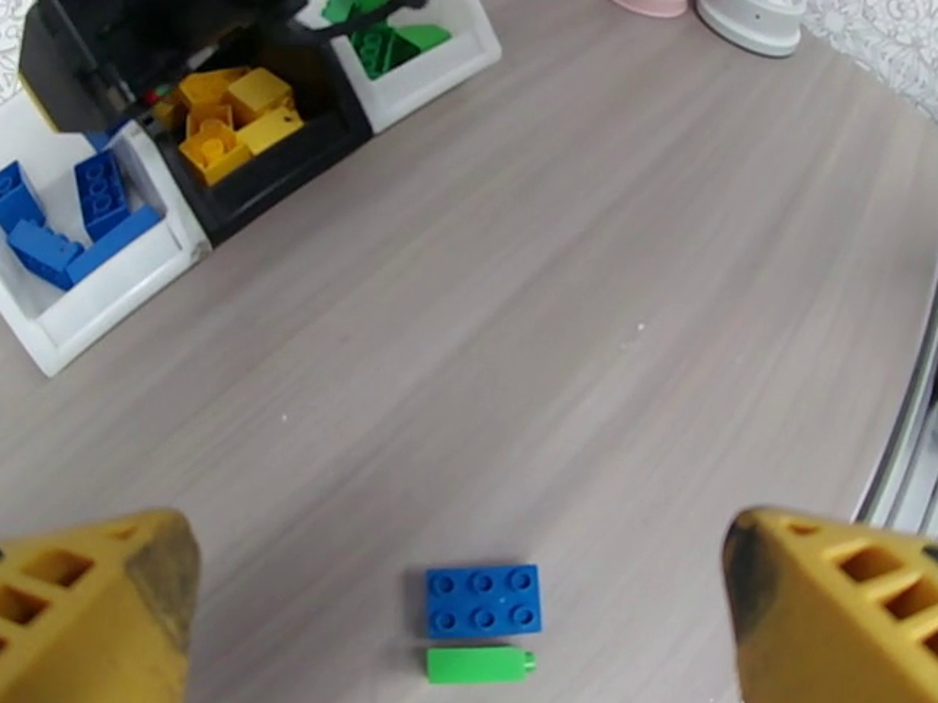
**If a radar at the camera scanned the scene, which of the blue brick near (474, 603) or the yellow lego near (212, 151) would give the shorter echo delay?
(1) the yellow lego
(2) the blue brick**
(2) the blue brick

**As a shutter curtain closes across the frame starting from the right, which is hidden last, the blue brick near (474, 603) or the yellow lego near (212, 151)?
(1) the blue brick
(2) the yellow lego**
(2) the yellow lego

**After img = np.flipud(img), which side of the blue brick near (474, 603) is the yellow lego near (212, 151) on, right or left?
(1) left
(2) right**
(1) left

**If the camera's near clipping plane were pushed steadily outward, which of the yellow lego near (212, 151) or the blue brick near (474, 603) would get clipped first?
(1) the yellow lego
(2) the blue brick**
(2) the blue brick

